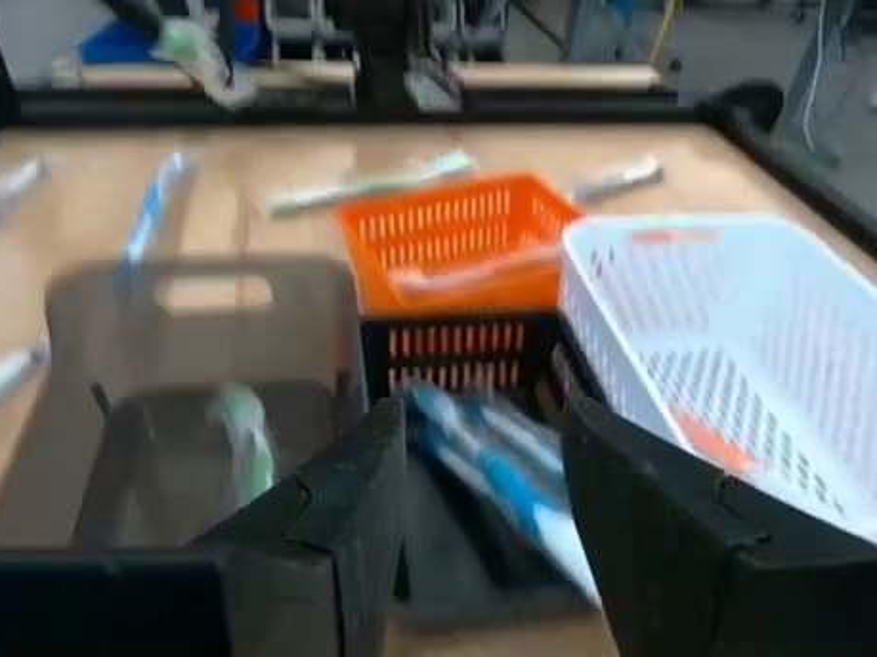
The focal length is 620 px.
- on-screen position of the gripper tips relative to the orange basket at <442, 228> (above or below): Below.
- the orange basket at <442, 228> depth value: 43 cm.
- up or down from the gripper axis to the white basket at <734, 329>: Down.
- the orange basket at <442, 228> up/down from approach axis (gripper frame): Down 4 cm.
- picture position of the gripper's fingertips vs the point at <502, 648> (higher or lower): Higher.
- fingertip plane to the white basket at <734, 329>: 27 cm.
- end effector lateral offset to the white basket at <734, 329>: Right 19 cm.
